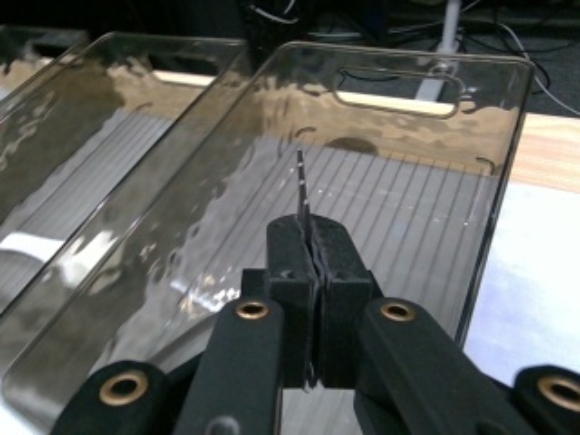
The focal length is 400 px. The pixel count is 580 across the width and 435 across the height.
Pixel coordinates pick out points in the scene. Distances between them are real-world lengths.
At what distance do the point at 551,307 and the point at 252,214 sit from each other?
18.1 centimetres

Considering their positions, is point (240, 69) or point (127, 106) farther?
point (127, 106)

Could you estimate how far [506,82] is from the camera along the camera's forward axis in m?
0.236

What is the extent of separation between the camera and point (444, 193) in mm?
267

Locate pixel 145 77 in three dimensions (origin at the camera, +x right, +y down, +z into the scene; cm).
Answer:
(-13.5, -13.2, 36.0)

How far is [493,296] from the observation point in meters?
0.219

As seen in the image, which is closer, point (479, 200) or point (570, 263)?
point (570, 263)

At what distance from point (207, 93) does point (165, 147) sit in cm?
4.9

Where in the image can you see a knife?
(299, 185)

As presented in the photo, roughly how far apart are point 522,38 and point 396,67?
1636mm

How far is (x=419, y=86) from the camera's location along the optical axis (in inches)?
10.27

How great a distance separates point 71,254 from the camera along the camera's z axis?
191 millimetres

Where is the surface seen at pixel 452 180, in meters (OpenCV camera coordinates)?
(0.108, -0.025, 0.273)

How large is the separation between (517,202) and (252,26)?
1.386 metres

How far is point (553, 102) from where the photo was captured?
1322mm

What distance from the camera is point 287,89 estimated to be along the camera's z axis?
29.4 cm

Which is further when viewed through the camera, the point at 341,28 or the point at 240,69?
the point at 341,28

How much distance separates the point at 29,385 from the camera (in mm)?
154
